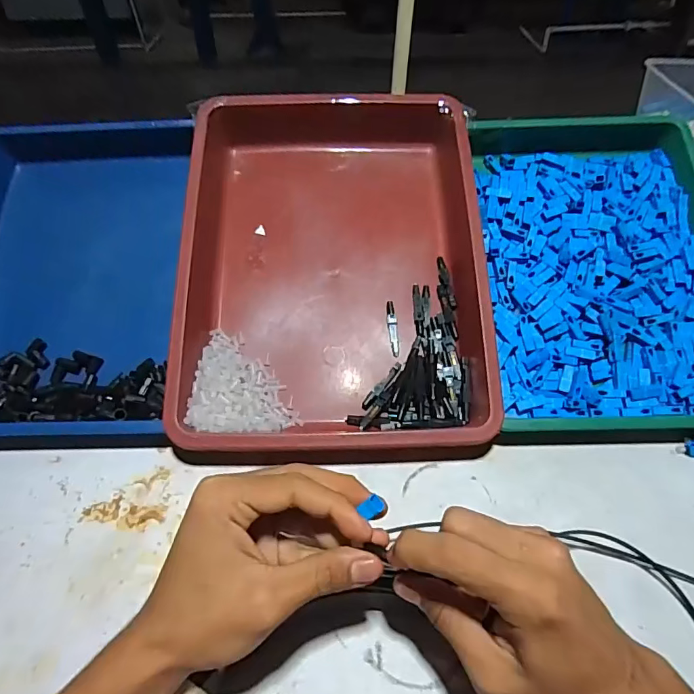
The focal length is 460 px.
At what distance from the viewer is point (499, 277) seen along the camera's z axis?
0.427 metres

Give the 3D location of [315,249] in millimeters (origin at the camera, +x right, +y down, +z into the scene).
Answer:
(-32, -99, 463)

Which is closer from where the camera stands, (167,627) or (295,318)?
(167,627)

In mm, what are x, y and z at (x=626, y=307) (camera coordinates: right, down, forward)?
(256, -36, 419)

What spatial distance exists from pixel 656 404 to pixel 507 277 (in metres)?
0.165

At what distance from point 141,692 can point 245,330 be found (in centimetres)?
28.1

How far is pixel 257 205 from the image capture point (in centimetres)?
47.6

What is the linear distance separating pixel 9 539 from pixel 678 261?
609 millimetres

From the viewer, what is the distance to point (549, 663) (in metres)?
0.202

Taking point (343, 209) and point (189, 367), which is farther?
point (343, 209)

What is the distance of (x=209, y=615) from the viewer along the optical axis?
205 millimetres

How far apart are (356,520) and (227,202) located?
0.360m

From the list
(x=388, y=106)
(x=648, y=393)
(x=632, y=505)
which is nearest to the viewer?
(x=632, y=505)

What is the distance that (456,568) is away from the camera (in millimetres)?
206

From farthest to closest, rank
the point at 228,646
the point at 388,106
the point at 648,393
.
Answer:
the point at 388,106, the point at 648,393, the point at 228,646

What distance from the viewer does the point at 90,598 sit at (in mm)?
308

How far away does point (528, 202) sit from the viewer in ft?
1.516

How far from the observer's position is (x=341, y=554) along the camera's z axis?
23.3 cm

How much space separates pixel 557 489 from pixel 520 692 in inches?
7.02

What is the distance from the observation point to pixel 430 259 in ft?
1.488

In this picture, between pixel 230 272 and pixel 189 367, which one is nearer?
pixel 189 367

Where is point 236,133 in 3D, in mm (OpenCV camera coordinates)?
(-117, -226, 484)

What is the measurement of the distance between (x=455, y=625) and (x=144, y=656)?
0.484 feet
